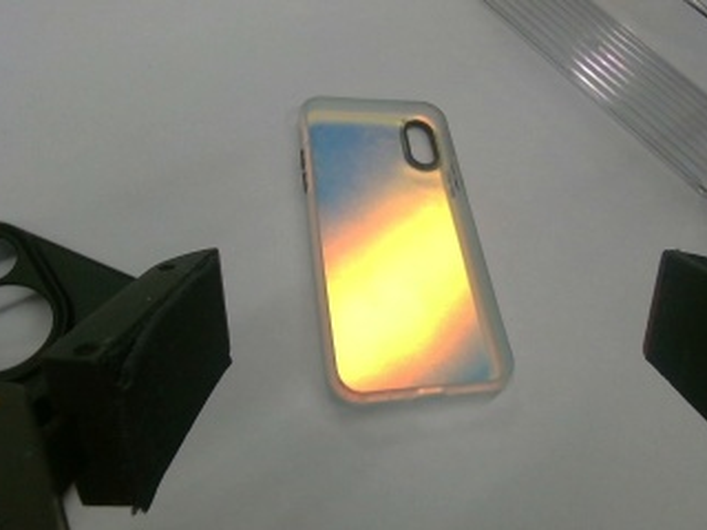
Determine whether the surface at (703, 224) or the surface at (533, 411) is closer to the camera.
The surface at (533, 411) is closer to the camera.

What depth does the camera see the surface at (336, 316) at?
Maybe 189 mm.

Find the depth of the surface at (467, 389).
The surface at (467, 389) sits about 184 mm away.

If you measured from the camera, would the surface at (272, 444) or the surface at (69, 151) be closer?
Closer: the surface at (272, 444)

